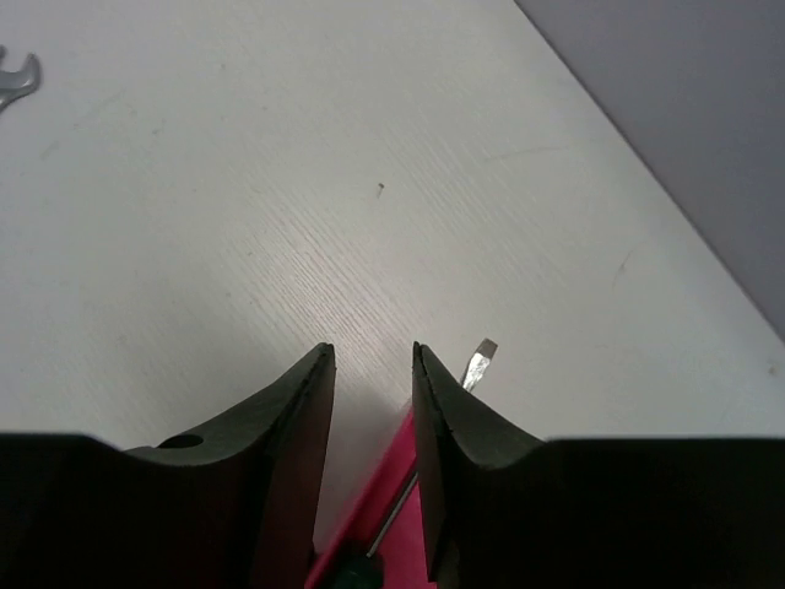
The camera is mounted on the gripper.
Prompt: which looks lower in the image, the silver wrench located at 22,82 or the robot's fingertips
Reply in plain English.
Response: The robot's fingertips are lower in the image.

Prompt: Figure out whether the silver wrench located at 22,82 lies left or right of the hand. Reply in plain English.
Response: The silver wrench located at 22,82 lies to the gripper's left.

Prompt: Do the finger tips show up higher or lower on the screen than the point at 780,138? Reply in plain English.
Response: The finger tips are lower in the photo.

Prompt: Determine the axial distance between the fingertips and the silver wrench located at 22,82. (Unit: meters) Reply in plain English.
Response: To be level with the silver wrench located at 22,82, the gripper must still advance 0.192 meters.

